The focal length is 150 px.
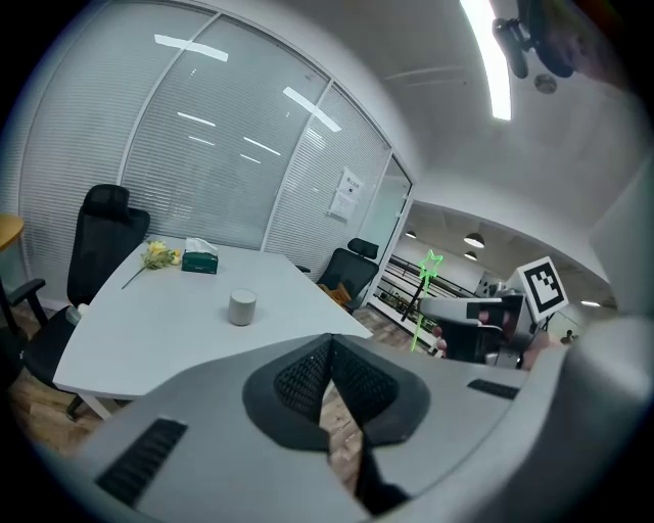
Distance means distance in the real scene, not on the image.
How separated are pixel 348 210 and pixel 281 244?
806 mm

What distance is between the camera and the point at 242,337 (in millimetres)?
386

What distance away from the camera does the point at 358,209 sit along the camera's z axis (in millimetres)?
1688

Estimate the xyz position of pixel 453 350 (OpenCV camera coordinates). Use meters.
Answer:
(0.172, 0.124, 0.161)

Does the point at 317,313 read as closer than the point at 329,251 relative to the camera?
Yes

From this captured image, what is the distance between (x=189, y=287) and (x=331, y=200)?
1.300 meters

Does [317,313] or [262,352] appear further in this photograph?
[317,313]

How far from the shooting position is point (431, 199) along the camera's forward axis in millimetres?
2161

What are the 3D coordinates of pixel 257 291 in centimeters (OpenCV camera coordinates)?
(-31.4, 13.4, 63.6)

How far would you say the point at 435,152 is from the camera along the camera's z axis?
217.8cm

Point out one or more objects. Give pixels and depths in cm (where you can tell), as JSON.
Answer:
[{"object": "small grey cup", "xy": [242, 307], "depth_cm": 40.7}, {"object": "star stick", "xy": [430, 265]}]

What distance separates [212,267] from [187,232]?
49.9cm

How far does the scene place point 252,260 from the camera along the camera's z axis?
92.7 cm

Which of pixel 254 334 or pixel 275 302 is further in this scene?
pixel 275 302

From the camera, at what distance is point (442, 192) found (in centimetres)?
204.9

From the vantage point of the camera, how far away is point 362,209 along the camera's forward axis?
172.6 centimetres

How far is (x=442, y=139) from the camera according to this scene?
207.4cm

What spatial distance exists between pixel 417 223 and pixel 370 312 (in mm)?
3823
